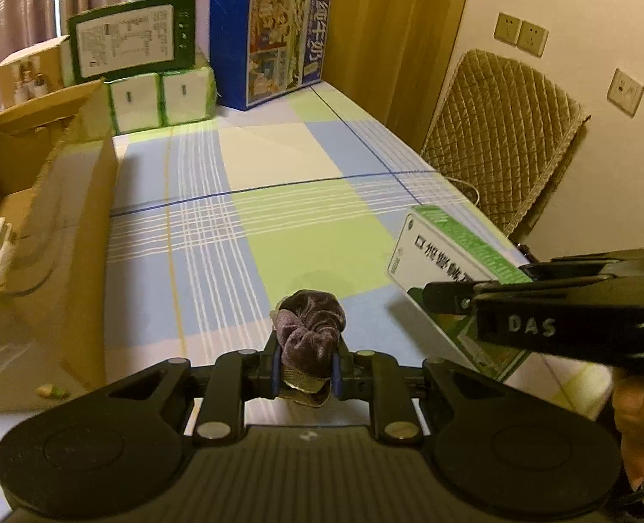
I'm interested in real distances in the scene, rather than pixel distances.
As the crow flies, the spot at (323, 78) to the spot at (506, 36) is 55.6cm.
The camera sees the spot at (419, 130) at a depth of 102.5cm.
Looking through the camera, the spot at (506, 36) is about 62.8cm away.
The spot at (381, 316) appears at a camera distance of 26.7cm.
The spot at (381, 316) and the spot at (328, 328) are 13.8cm apart.
